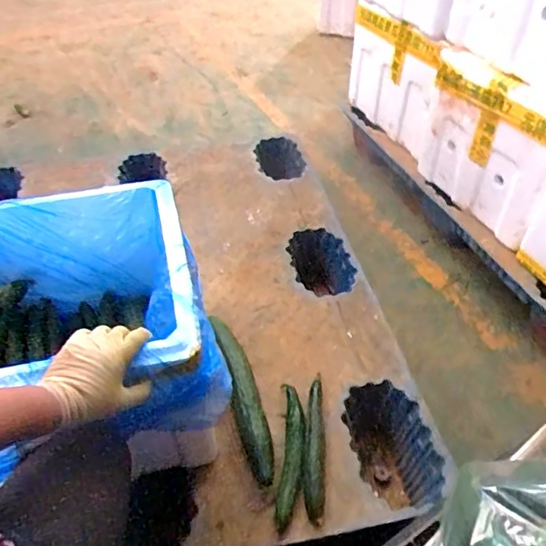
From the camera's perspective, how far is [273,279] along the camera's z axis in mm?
1080

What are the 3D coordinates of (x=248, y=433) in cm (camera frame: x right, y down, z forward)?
(-4.1, 26.8, 84.3)

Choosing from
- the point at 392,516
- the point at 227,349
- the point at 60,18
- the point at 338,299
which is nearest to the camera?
the point at 392,516

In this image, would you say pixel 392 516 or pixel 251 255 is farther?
pixel 251 255

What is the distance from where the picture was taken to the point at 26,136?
1603 mm

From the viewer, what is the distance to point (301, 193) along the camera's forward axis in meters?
1.361

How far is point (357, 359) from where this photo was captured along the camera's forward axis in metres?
0.899

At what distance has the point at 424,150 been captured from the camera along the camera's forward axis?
1428 millimetres

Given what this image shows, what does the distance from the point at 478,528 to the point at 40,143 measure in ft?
5.051

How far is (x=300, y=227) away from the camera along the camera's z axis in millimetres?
1266

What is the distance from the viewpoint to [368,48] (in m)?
1.541

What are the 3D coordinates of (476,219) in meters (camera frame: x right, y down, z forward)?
(0.513, -0.135, 1.270)

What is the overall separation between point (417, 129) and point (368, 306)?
25.93 inches

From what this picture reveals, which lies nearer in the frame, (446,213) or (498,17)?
(498,17)

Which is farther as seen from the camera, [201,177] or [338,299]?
[201,177]

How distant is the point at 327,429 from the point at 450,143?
825 millimetres

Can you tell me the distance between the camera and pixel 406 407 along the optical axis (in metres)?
0.909

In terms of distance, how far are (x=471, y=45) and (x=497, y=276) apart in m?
0.549

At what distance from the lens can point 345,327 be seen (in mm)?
1019

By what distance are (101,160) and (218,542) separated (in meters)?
1.095

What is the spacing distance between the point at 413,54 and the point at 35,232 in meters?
1.063

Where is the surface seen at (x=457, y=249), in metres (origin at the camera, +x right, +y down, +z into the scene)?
(0.496, -0.062, 1.355)

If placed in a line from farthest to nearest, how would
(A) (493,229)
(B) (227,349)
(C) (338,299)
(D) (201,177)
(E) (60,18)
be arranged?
1. (E) (60,18)
2. (D) (201,177)
3. (A) (493,229)
4. (C) (338,299)
5. (B) (227,349)
